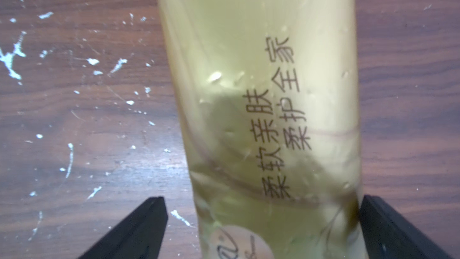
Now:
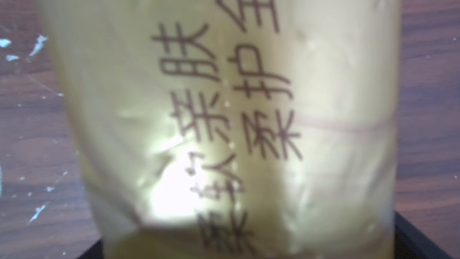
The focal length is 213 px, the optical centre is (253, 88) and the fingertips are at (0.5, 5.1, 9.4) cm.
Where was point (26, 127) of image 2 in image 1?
[98, 124]
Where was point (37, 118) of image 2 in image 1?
[108, 118]
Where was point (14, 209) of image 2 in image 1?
[77, 188]
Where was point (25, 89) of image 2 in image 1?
[103, 96]
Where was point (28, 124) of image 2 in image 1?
[100, 122]
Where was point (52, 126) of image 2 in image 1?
[118, 125]
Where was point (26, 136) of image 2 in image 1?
[97, 131]
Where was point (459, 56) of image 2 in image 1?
[419, 99]
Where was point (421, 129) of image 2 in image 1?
[391, 150]
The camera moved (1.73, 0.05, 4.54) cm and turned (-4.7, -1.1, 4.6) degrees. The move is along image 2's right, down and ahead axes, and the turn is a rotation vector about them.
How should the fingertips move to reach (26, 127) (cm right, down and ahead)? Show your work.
Same point in image 1: (98, 124)
Lens distortion: small
Without the rotation = (98, 124) rotated by (4.7, 1.1, -4.6) degrees = (109, 118)
Shift in x = 109 - 26 = 83 px
Pixels from centre = 109 - 253 = -144 px
Depth = (focal length × move right - pixels from centre × move ahead) / shift = (213 × 1.73 - (-144) × 4.54) / 83 = (368.49 - (-653.76)) / 83 = 1022.25 / 83 = 12.3 cm
Right of the camera ≈ -13.2 cm
Down from the camera ≈ 2.1 cm
From the fingertips = (right, down, depth) - fingertips = (-13.2, 2.1, 12.3) - (0.5, 5.1, 9.4) = (-13.7, -3.0, 2.9) cm
Between the fingers? no
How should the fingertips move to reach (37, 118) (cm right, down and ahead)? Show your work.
Same point in image 1: (108, 118)
Lens distortion: small
Without the rotation = (108, 118) rotated by (4.7, 1.1, -4.6) degrees = (117, 111)
Shift in x = 117 - 37 = 80 px
Pixels from centre = 117 - 253 = -136 px
Depth = (focal length × move right - pixels from centre × move ahead) / shift = (213 × 1.73 - (-136) × 4.54) / 80 = (368.49 - (-617.44)) / 80 = 985.93 / 80 = 12.3 cm
Right of the camera ≈ -12.6 cm
Down from the camera ≈ 1.6 cm
From the fingertips = (right, down, depth) - fingertips = (-12.6, 1.6, 12.3) - (0.5, 5.1, 9.4) = (-13.1, -3.5, 2.9) cm
Between the fingers? no
